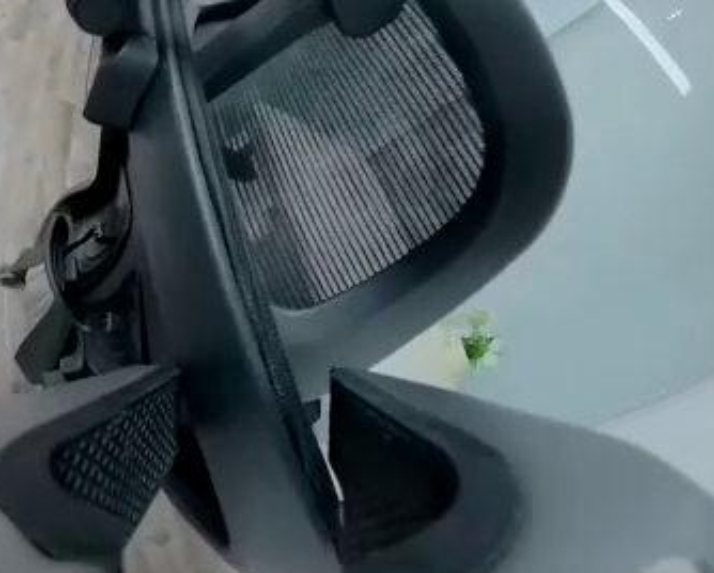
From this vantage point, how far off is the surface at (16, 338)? 56.4 centimetres
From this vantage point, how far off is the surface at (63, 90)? 78.5 centimetres
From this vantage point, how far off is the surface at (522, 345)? 97.9 centimetres
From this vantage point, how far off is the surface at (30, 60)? 66.5 centimetres
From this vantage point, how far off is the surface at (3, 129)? 57.7 centimetres
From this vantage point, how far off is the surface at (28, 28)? 64.8 centimetres
